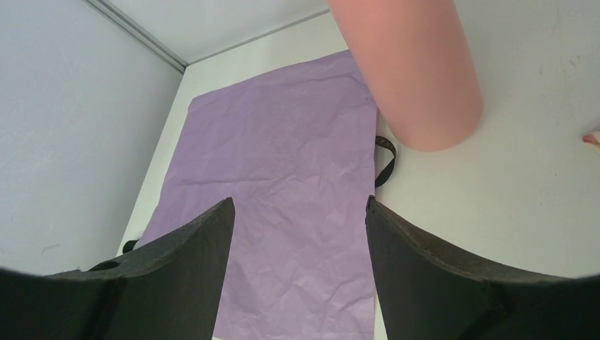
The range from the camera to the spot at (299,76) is 24.8 inches.
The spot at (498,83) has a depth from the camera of 15.9 inches.
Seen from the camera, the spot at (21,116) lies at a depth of 26.1 inches.
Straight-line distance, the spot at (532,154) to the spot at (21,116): 37.1 inches.
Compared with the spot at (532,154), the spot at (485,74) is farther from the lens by 2.7 inches.
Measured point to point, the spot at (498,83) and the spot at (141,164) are 34.3 inches apart.
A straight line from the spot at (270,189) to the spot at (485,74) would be 14.8 inches long.
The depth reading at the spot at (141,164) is 34.4 inches.
